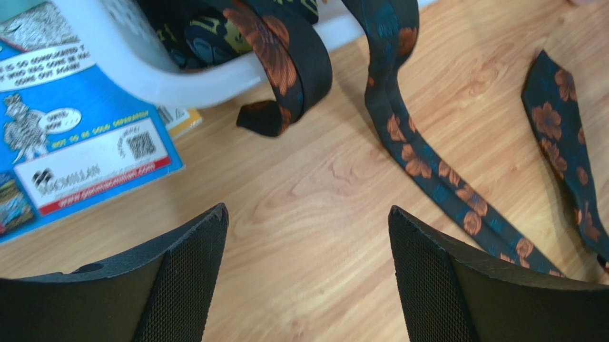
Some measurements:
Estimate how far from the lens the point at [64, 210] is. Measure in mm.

The depth is 159 millimeters.

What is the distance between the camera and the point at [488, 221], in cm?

Roughly 31.9 centimeters from the viewpoint.

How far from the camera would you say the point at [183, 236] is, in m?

The depth is 0.101 meters.

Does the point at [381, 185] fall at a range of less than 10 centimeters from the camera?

No.

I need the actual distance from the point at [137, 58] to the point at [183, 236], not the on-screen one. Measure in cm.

8.9 centimeters

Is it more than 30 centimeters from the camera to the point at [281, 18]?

No.

